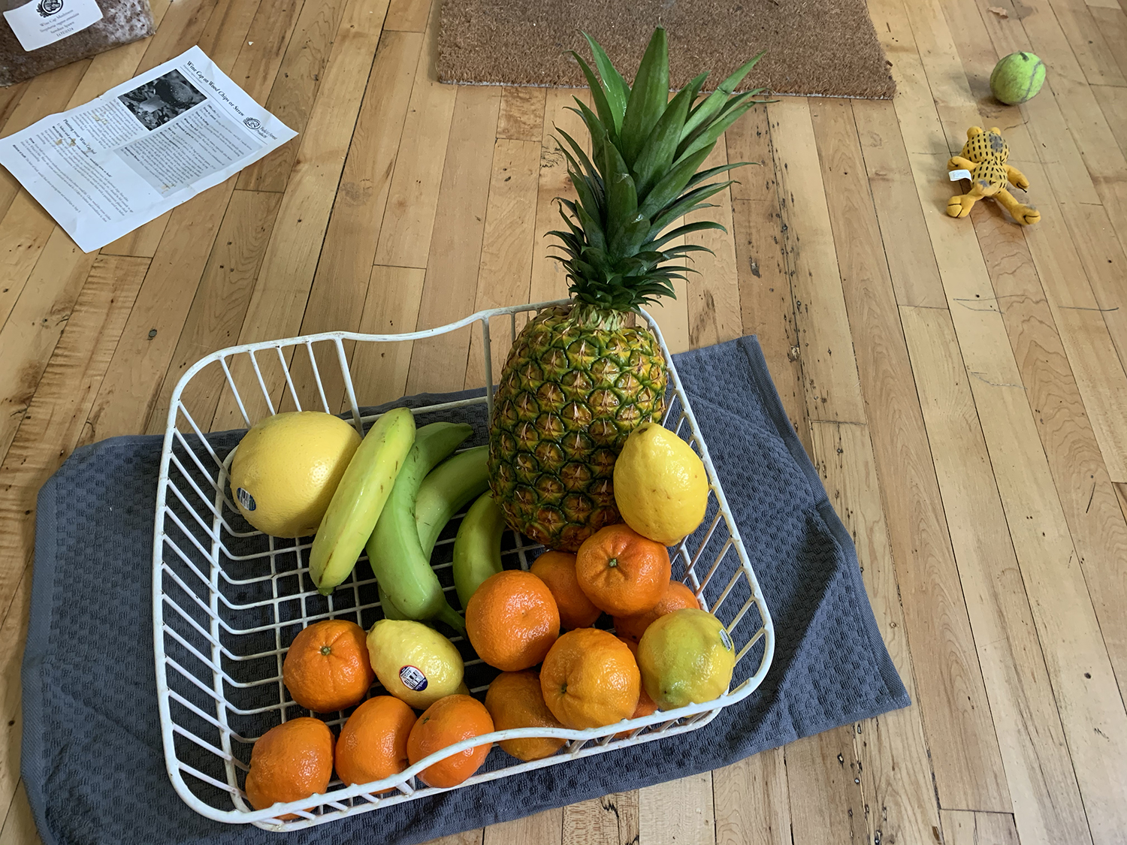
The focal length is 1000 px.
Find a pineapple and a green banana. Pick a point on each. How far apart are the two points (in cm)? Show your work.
Pineapple: at (606, 285), depth ≈ 60.5 cm
Green banana: at (405, 535), depth ≈ 67.7 cm
Gap across the image ≈ 20.7 cm
Depth gap = 67.7 − 60.5 = 7.2 cm
Total distance = √(gap across the image² + depth gap²) = √(20.7² + 7.2²) = 21.9 cm
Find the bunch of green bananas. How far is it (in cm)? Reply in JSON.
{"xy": [410, 516], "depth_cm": 69.4}
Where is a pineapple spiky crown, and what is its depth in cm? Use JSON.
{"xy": [642, 177], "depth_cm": 57.0}
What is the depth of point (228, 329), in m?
0.946
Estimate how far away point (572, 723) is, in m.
0.568
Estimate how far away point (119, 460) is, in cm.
83.4
